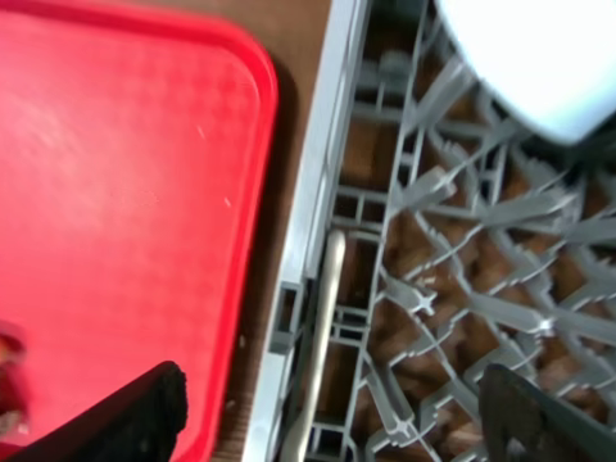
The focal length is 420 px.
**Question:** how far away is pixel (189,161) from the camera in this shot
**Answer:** 27.6 centimeters

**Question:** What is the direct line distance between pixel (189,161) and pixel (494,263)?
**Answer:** 21.0 centimeters

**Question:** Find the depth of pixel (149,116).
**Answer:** 27.9 centimeters

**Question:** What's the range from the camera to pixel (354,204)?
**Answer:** 25.6 centimeters

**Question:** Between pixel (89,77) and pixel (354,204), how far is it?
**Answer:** 19.5 centimeters

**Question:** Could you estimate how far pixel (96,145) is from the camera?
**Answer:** 27.9 centimeters

